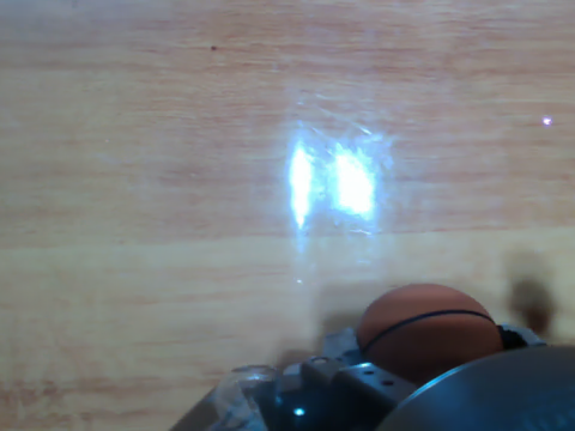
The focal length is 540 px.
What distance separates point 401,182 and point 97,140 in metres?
0.19

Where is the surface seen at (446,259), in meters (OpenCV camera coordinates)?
(0.099, 0.027, 0.332)

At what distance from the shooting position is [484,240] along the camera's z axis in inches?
13.01

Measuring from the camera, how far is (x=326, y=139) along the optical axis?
13.46 inches

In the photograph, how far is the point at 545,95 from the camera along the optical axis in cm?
33.1

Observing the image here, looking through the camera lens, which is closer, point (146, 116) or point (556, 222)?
point (556, 222)

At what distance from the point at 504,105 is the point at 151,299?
9.94 inches

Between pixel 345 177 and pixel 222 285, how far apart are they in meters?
0.10

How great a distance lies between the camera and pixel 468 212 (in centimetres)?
33.2

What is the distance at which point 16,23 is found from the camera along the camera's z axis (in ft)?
1.19

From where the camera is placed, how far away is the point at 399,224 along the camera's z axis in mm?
335

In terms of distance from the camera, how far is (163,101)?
352 millimetres

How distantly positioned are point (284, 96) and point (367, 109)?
0.174 ft

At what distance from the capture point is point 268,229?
0.34 metres

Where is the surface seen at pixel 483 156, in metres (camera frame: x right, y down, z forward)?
(0.123, -0.037, 0.333)

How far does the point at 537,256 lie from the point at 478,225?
0.134 ft

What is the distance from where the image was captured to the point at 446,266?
332mm

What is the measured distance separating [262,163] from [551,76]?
0.19 meters

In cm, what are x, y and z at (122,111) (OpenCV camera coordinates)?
(-10.4, -6.5, 35.3)
